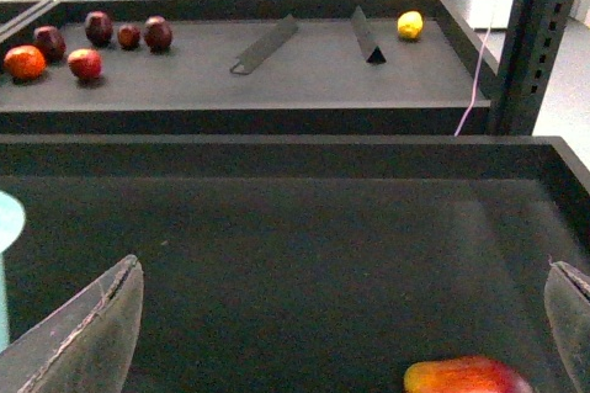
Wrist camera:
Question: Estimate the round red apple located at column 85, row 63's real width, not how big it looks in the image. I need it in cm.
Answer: 7.3

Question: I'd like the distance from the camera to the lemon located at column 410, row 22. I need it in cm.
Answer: 136.4

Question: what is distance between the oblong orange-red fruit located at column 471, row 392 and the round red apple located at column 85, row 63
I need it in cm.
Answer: 108.6

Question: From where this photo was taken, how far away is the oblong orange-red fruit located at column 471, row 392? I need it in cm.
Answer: 45.7

